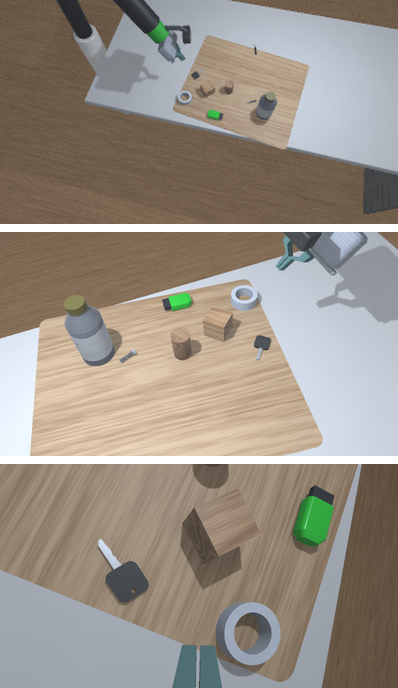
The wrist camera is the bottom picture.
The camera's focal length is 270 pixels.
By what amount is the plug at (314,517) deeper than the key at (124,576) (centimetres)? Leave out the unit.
3.8
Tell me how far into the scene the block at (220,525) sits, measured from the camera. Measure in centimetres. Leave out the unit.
18.9
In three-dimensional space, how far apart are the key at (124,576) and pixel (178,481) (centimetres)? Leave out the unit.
9.1
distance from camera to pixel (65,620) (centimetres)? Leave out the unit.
19.0
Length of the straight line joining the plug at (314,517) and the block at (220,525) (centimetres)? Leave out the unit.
10.1
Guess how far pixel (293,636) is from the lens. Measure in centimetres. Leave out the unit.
23.9
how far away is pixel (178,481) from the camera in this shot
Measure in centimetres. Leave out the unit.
22.4
